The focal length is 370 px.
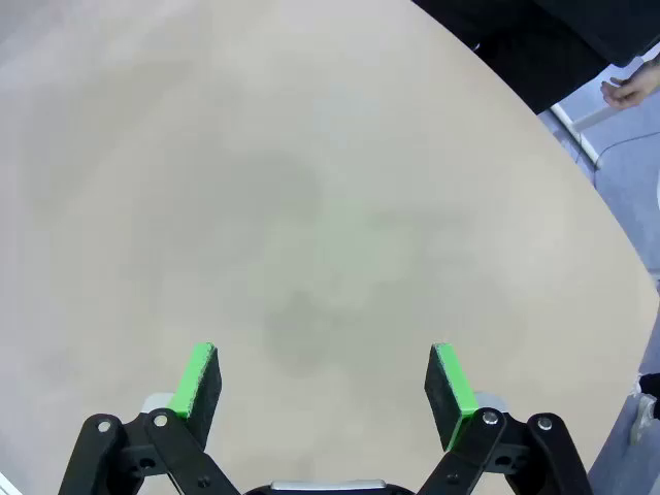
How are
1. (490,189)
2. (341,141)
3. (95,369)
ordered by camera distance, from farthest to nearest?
(490,189), (341,141), (95,369)

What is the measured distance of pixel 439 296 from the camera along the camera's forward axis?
0.931 ft

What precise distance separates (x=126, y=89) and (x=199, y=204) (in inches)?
4.75

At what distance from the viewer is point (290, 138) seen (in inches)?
10.68

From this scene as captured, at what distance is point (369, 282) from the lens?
10.70 inches

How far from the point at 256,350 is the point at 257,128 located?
163 mm

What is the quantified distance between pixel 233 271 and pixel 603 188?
1.920 metres

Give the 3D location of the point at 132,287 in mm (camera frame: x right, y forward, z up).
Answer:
(-139, 233, -22)

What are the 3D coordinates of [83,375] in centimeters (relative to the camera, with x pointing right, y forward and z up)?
(-18.0, 21.6, -8.7)

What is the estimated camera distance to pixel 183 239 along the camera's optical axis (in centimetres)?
24.5

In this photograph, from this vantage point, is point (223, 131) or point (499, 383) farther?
point (499, 383)

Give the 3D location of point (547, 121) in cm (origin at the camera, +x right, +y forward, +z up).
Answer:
(101.2, 147.1, 63.2)

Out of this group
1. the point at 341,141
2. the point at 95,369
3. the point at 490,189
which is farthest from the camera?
the point at 490,189

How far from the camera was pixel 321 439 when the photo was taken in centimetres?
25.0

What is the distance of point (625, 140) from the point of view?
5.273ft

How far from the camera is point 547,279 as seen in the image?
1.025 ft

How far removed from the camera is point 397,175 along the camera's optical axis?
0.288 meters

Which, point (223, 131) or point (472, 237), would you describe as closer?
point (223, 131)

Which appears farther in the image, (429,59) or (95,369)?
(429,59)

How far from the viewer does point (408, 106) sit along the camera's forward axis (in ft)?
0.979

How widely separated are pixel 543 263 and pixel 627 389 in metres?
0.226

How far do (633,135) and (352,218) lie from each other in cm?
238.6

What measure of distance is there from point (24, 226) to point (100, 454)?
243 mm
